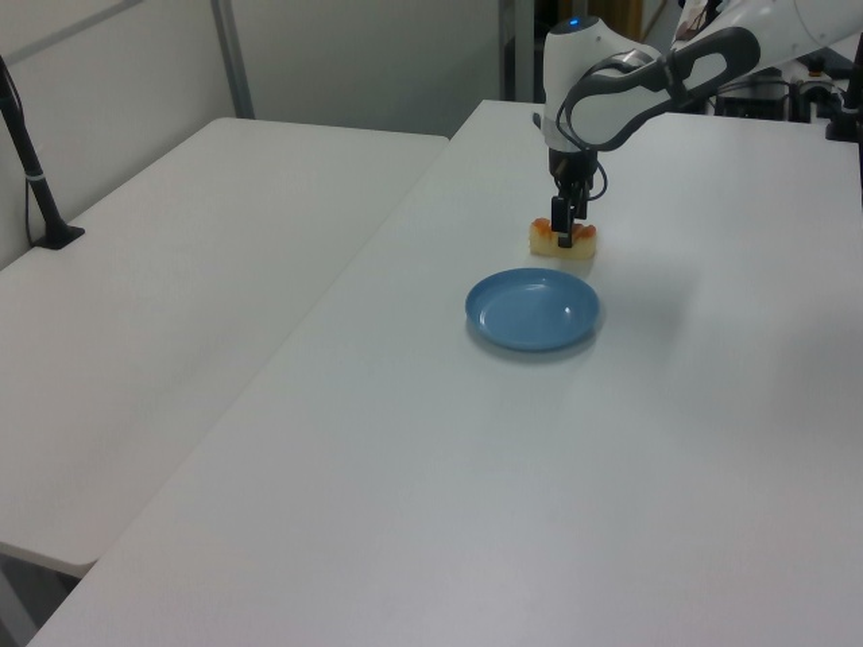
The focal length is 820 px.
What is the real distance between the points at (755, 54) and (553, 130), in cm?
32.9
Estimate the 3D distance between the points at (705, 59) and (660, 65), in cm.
5.5
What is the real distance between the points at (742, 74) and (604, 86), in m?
0.166
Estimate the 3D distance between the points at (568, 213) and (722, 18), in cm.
37.8
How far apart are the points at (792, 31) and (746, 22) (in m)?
0.052
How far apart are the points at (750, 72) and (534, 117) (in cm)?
38.4
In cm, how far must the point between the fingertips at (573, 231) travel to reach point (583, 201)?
5.3
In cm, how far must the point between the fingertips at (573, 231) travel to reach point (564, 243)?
5.3
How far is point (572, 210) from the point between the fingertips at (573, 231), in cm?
7.7
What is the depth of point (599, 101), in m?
1.058
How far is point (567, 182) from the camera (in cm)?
127.1
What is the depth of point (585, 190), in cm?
133.7
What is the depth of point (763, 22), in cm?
94.6
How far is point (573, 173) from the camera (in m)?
1.258
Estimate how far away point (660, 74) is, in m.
1.009
